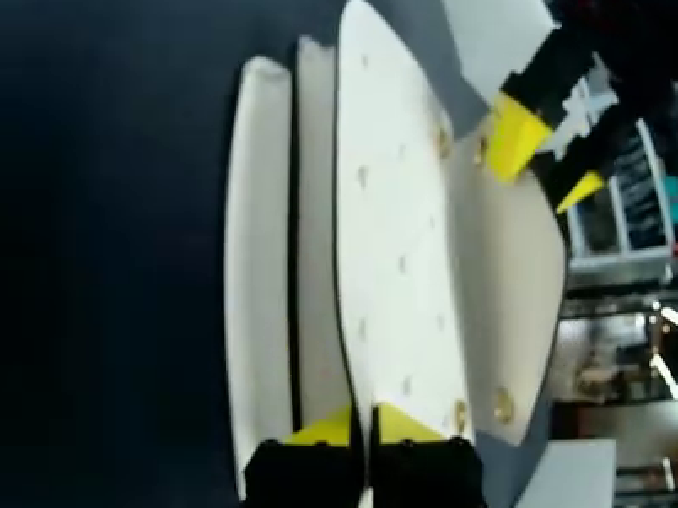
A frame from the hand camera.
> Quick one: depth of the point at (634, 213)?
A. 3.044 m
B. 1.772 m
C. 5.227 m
B
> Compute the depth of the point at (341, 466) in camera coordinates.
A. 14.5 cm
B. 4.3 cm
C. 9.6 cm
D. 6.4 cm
D
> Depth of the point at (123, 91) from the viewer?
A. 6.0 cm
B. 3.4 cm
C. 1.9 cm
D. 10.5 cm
D
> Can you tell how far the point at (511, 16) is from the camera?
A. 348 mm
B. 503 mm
A
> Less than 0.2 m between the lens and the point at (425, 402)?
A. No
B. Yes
B
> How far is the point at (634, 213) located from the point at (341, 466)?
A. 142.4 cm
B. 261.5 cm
B
